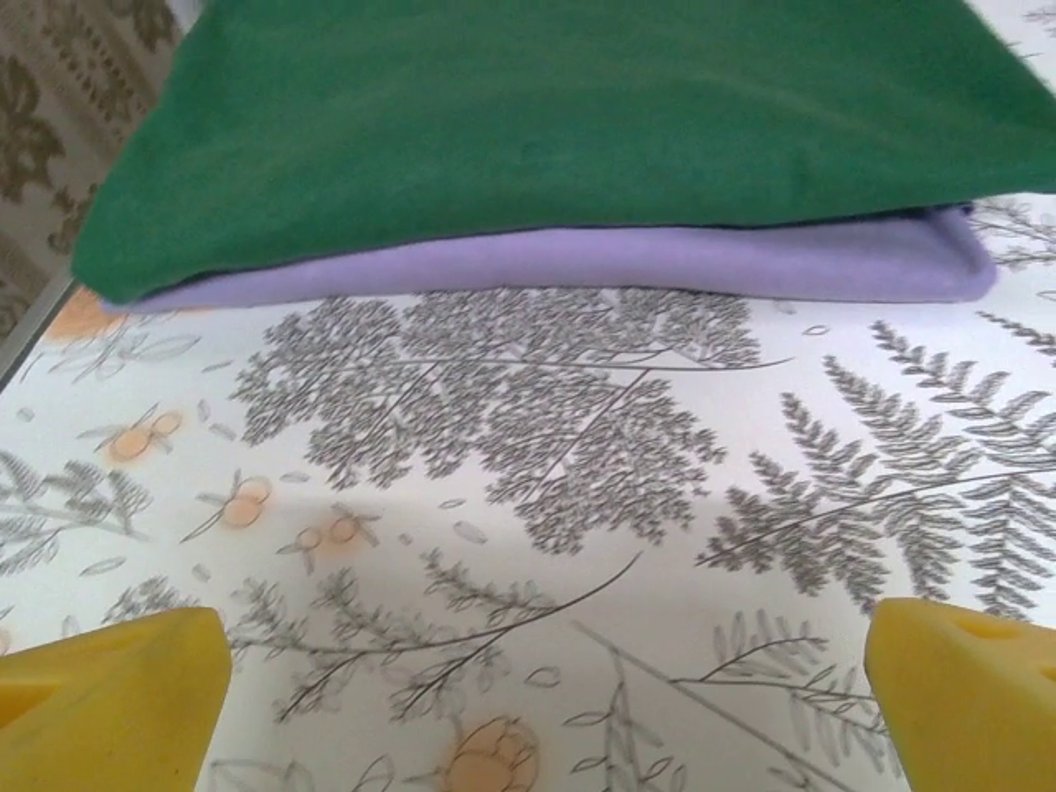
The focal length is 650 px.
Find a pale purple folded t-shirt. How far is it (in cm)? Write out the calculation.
Location: (660, 259)
Edge pixels: (140, 300), (987, 252)
Size in pixels = √((987 - 140)² + (300 - 252)²) = 848 px
Actual size ≈ 25.8 cm
Depth = focal length · actual size / size in pixels = 650 · 25.8 / 848 = 19.8 cm
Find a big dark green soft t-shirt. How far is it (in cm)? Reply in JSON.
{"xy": [528, 116], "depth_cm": 17.3}
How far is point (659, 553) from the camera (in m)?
0.151
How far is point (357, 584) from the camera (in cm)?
15.6
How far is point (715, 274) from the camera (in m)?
0.182
